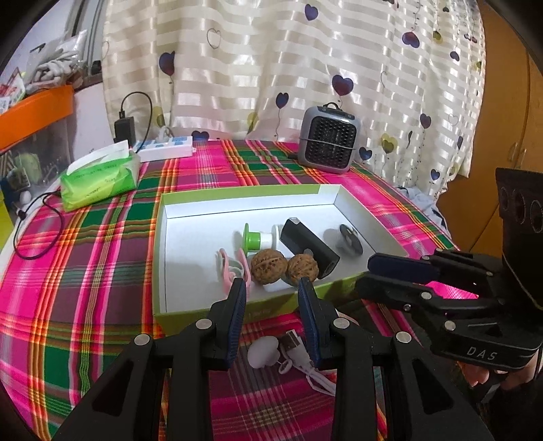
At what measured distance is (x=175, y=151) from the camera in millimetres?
374

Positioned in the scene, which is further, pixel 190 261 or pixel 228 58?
pixel 228 58

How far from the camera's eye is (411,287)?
10.6 cm

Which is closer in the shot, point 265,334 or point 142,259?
point 265,334

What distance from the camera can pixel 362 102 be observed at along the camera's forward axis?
49.2 cm

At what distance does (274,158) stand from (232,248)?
0.950 ft

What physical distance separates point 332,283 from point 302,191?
0.156 metres

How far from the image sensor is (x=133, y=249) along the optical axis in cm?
18.8

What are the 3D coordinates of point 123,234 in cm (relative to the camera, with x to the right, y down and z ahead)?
(-17.3, 0.5, 20.0)

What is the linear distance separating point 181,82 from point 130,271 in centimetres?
41.8

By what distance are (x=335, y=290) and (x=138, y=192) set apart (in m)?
0.294

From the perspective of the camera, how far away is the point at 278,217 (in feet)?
0.871

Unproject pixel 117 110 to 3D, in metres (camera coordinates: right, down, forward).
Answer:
(-0.370, -0.287, 0.335)

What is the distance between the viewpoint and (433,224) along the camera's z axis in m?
0.341

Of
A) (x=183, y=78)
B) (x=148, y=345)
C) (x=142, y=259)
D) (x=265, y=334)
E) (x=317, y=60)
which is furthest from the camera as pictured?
(x=317, y=60)

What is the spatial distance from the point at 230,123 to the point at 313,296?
506 mm

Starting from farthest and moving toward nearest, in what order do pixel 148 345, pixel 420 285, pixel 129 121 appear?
pixel 129 121 → pixel 420 285 → pixel 148 345

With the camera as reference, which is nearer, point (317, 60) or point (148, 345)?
point (148, 345)

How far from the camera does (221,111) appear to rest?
0.444 metres

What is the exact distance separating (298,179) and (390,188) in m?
0.244

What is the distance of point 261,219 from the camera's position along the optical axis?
0.844 ft

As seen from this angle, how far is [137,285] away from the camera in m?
0.158

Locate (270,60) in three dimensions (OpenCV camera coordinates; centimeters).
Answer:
(-0.2, -40.3, 37.4)
